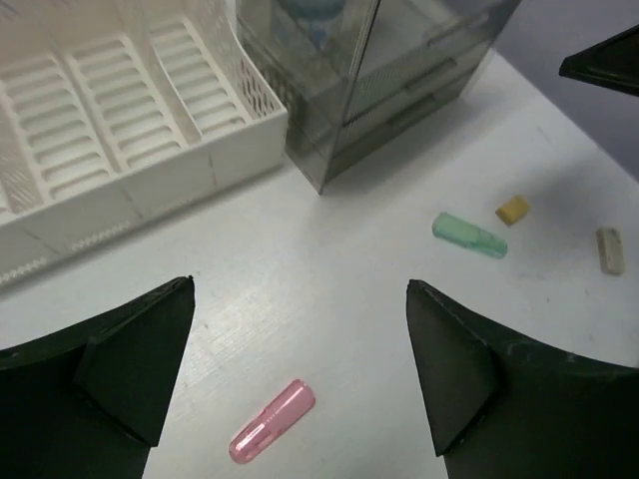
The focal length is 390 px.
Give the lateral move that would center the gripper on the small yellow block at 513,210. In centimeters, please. 23.6 cm right
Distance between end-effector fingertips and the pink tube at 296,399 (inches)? Roughly 9.1 in
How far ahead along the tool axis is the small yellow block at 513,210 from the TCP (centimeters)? Roughly 23.4 cm
